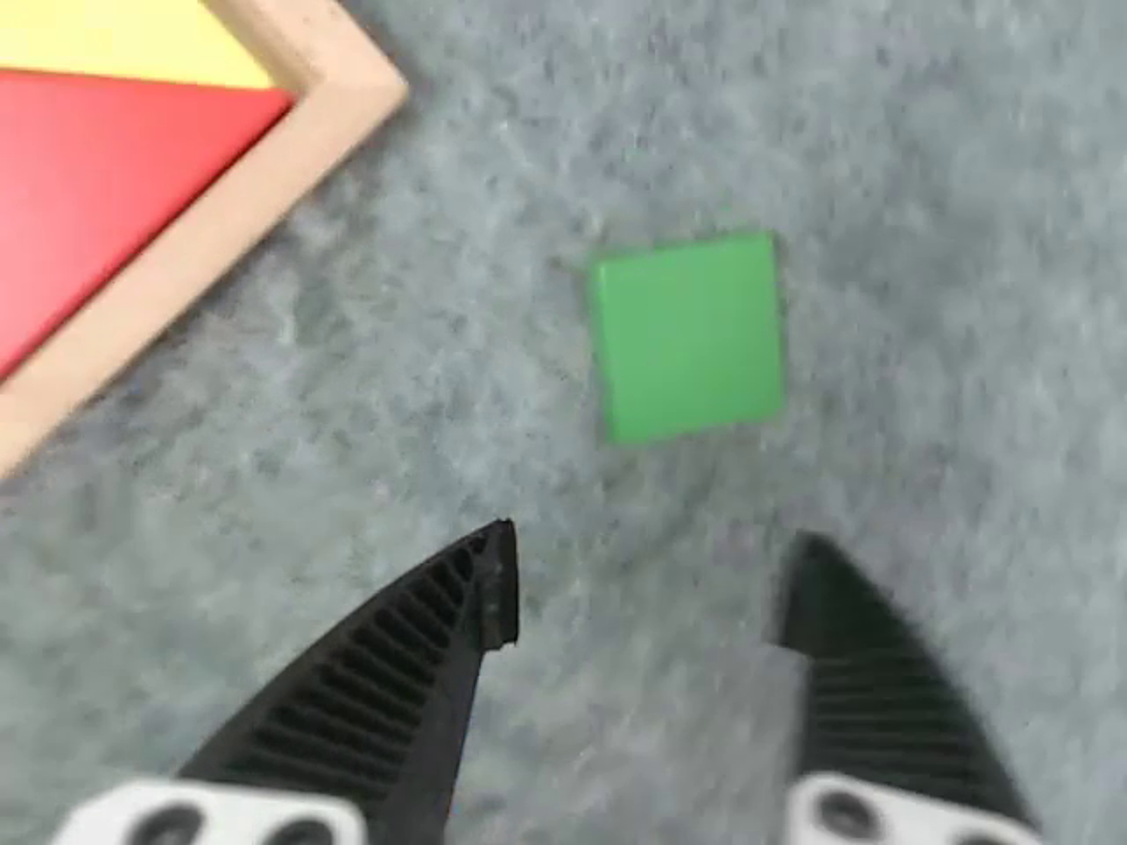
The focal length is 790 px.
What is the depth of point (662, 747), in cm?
18.2
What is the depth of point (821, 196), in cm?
16.2
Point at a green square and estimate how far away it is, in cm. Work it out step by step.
Location: (687, 337)
Edges: (594, 354), (783, 321)
Apparent size = sqrt((783 - 594)**2 + (354 - 321)**2) = 192 px
Real size ~ 3.8 cm
Depth = focal length * real size / apparent size = 790 * 3.8 / 192 = 15.6 cm
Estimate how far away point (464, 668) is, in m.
0.107
